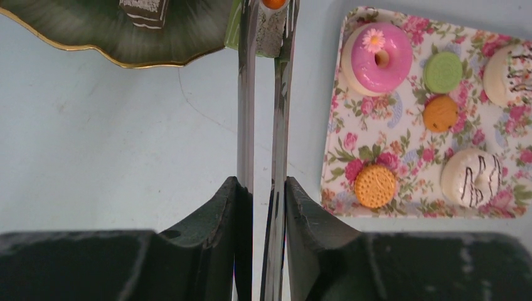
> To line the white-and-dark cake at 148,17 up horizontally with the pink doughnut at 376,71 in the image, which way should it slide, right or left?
Right
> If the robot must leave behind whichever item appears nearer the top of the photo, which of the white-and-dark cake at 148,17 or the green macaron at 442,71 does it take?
The green macaron
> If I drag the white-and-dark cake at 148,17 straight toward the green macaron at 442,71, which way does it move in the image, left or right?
Right
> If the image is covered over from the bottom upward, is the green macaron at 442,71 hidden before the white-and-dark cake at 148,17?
Yes
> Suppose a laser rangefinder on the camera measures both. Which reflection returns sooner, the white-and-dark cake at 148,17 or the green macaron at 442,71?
The white-and-dark cake
